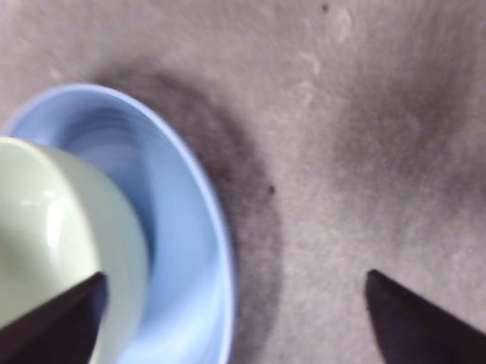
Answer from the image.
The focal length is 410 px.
**Which way should the gripper drift, right or left, to bump into the bowl seen at (19, 232)? Return JSON.**
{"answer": "left"}

**Would the centre of the photo get closer to the bowl seen at (19, 232) if the bowl seen at (19, 232) were nudged slightly leftward? Return JSON.**
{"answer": "no"}

